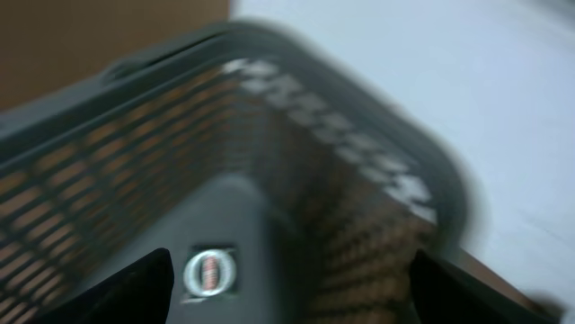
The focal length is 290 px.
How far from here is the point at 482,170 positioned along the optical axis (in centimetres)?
44.8

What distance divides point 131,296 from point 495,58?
443 millimetres

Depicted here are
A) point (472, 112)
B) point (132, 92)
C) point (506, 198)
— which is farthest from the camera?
point (506, 198)

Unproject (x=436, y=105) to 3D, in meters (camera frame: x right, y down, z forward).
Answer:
(0.220, -0.085, 0.435)

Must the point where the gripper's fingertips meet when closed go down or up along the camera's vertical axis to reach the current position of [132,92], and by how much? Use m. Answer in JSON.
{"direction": "up", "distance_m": 0.092}

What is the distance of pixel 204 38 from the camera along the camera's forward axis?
28.1 cm

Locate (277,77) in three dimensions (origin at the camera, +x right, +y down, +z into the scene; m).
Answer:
(-0.014, -0.094, 0.323)

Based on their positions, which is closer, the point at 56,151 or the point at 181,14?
the point at 56,151

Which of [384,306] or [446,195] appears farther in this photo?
[446,195]

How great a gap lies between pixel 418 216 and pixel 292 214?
209 millimetres

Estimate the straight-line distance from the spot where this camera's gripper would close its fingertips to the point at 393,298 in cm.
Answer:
17.9

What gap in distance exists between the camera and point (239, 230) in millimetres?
434

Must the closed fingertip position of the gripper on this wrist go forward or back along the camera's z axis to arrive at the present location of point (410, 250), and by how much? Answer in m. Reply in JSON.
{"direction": "forward", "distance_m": 0.172}

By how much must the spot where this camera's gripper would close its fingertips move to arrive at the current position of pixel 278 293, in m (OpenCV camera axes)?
(-0.015, 0.145, 0.302)

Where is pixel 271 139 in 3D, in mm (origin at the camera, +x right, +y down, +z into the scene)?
(-24, -31, 390)

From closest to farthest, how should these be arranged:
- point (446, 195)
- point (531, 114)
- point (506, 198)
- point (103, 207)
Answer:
point (446, 195) → point (103, 207) → point (531, 114) → point (506, 198)

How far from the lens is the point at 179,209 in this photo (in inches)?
16.60

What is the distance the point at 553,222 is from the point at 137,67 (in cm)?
57.9

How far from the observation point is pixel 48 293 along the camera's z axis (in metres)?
0.306

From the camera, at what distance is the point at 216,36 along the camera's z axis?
0.952 ft

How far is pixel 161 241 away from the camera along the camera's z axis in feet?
1.303

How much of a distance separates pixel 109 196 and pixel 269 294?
0.772 ft

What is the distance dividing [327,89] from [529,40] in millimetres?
247

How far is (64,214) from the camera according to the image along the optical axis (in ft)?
0.842

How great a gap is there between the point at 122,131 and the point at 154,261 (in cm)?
20.5

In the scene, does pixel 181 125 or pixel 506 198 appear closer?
pixel 181 125

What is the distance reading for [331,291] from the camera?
0.361m
